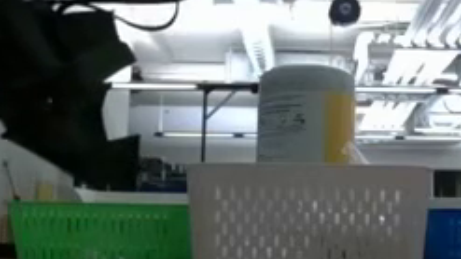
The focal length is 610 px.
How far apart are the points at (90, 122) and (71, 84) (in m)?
0.080
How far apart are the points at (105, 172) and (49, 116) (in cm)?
6.9
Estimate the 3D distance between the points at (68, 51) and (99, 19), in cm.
4.5
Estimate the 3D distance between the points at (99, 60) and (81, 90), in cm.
2.6
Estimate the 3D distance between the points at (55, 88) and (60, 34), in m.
0.074
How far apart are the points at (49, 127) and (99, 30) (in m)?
0.095
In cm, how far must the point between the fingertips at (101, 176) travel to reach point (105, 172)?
2.0
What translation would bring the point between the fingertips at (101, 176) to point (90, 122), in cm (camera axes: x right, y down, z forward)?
0.2, -4.2, -3.3
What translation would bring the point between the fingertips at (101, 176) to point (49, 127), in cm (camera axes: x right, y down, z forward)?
-1.9, -3.6, -5.8
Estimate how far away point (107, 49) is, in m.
0.419
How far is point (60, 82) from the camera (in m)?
0.403
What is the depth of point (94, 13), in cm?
49.2
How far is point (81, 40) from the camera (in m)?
0.481
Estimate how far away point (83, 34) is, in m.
0.480
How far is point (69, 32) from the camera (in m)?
0.469
